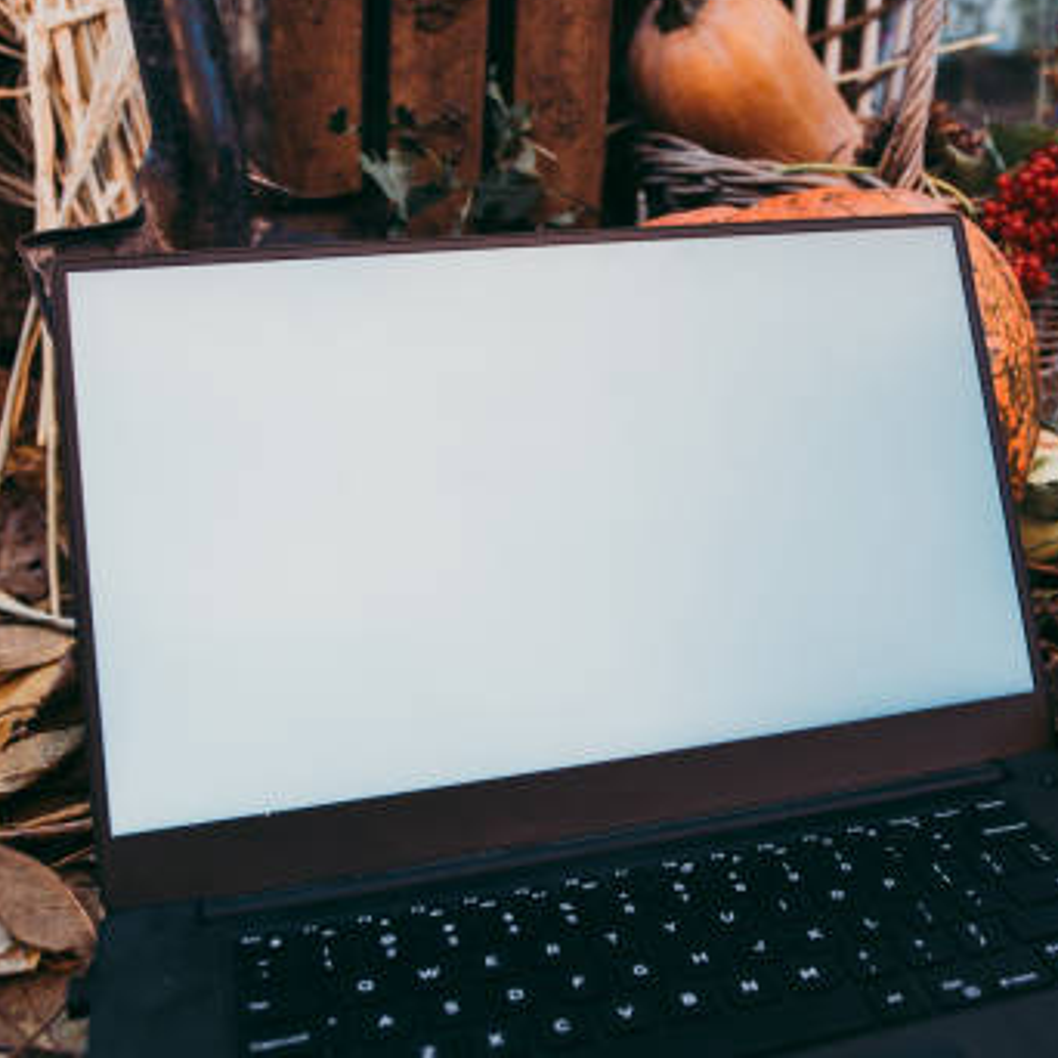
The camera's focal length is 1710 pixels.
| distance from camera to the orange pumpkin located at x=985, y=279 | 37 inches |
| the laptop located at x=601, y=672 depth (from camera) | 26 inches |
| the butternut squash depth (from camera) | 43 inches |
